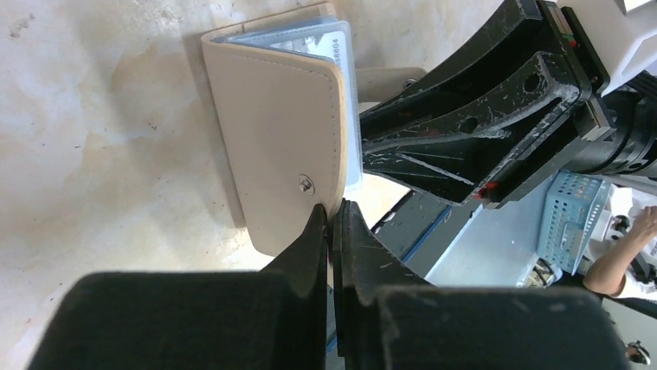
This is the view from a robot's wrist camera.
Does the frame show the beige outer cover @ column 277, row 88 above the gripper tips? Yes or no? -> yes
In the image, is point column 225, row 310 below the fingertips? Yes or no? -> yes
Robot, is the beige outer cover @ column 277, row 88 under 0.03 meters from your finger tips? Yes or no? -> no
